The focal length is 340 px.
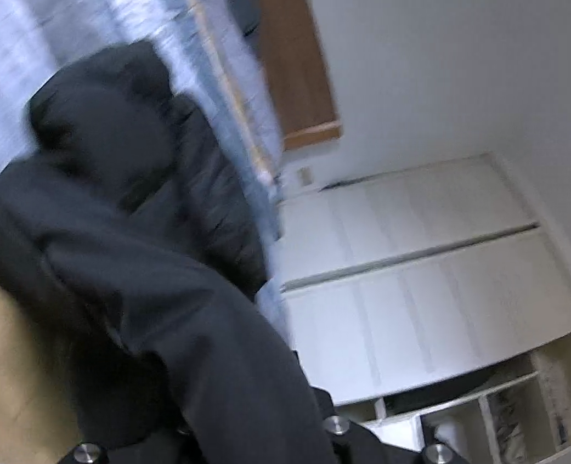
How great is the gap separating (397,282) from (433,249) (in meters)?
0.338

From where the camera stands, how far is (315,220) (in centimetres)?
236.2

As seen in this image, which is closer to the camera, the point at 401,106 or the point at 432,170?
the point at 401,106

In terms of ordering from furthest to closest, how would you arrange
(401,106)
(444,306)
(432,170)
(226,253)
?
(432,170) → (401,106) → (444,306) → (226,253)

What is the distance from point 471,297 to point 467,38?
1.611m

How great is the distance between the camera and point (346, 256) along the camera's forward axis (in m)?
2.109

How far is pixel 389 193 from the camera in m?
2.362

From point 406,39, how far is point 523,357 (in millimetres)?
1974

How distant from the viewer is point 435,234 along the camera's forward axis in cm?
205.8

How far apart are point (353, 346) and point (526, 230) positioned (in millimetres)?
1467

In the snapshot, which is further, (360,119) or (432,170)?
(432,170)

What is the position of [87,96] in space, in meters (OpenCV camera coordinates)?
(-0.169, -0.125, 0.243)

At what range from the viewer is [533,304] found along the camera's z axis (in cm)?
158.7

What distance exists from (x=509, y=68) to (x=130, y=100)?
99.74 inches

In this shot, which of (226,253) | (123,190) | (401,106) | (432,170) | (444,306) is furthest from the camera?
(432,170)

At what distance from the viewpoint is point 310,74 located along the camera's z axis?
5.984 ft

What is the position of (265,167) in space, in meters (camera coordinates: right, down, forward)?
(-0.096, -0.316, 1.636)

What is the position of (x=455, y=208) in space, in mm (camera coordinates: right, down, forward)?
(1182, -188, 2147)

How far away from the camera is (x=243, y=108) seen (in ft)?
4.906

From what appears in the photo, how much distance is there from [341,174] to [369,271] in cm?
80.7

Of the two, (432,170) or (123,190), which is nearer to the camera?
(123,190)

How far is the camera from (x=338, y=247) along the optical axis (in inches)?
85.55

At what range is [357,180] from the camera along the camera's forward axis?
251.3cm
